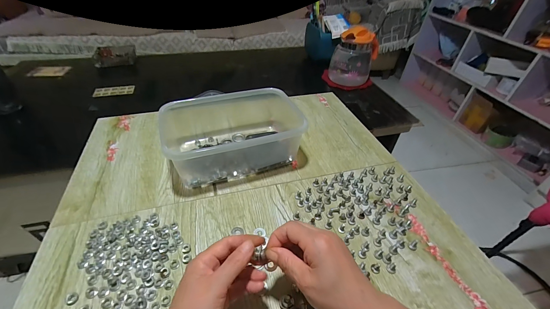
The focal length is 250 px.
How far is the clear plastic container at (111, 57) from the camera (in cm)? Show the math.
Endpoints: (92, 58), (136, 54)
Actual size ~ 18.5 cm
Apparent size = sqrt((136 - 92)**2 + (58 - 54)**2) = 44 px
Distance from the camera = focal length * actual size / apparent size = 250 * 18.5 / 44 = 105.1 cm
